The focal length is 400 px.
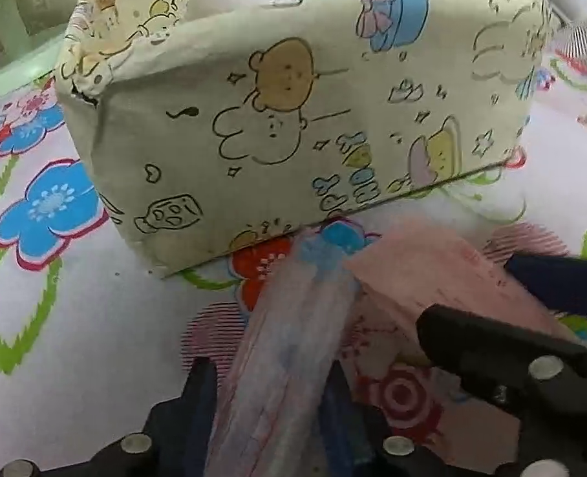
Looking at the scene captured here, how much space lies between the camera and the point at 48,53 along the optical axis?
1.162 feet

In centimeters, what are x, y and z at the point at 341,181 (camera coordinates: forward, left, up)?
(15.5, -1.9, 2.2)

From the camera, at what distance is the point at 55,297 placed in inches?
6.27

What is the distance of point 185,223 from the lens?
5.31 inches

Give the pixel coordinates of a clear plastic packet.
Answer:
[291, 332]

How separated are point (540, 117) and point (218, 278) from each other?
0.24m

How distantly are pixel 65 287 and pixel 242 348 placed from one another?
10.0cm

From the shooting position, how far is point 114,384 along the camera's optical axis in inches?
5.19

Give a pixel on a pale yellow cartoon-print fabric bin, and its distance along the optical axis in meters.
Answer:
(291, 138), 0.129 meters

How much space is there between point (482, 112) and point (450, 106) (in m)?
0.02

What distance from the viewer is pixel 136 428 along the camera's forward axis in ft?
0.40

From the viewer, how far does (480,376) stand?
0.08 m

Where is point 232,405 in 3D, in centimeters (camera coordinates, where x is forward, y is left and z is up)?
(10.6, 1.7, -4.8)

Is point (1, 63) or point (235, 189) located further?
point (1, 63)

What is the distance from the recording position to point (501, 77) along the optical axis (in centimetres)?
14.5

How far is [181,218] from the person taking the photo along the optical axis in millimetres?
132

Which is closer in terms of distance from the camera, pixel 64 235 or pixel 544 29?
pixel 544 29

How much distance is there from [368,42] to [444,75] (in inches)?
1.59

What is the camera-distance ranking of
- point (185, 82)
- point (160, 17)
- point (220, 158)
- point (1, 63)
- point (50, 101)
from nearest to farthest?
point (185, 82)
point (220, 158)
point (160, 17)
point (50, 101)
point (1, 63)
